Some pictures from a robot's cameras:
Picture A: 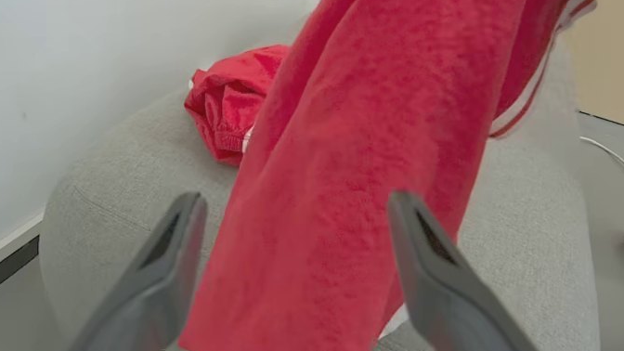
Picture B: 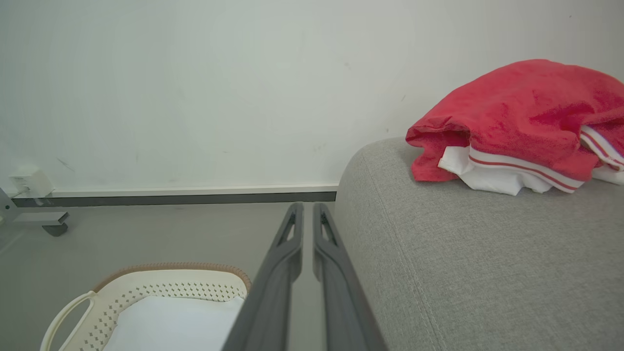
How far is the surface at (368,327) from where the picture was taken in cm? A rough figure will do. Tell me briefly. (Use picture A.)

18cm from the camera.

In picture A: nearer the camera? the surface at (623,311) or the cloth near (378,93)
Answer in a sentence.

Pretty sure it's the cloth near (378,93).

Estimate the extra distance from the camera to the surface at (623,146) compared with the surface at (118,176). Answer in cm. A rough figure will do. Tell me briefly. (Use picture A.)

Roughly 93cm farther from the camera.

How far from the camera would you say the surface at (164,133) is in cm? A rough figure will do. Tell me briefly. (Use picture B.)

Maybe 69cm.

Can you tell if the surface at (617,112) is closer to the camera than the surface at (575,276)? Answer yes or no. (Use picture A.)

no

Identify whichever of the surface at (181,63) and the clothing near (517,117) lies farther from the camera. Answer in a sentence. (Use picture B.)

That would be the surface at (181,63).

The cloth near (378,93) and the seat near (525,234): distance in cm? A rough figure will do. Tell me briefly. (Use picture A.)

Roughly 35cm in a straight line.

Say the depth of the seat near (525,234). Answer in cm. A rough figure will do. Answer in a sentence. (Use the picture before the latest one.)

I'd estimate 46cm.

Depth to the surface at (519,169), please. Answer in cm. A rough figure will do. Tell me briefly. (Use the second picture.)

24cm, roughly.

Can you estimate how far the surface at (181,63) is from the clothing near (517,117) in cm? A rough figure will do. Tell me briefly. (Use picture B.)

approx 68cm

